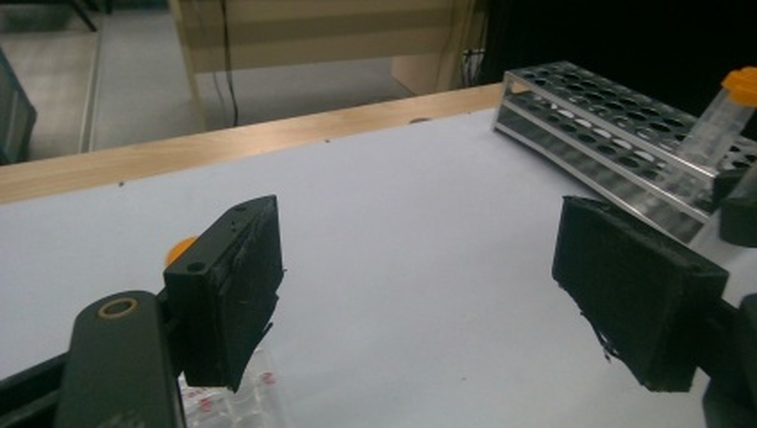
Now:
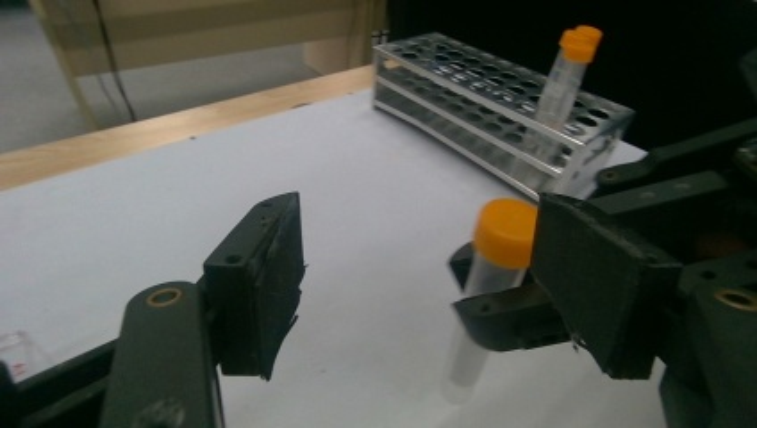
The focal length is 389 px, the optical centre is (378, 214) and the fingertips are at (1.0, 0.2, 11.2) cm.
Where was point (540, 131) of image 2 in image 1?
[684, 170]
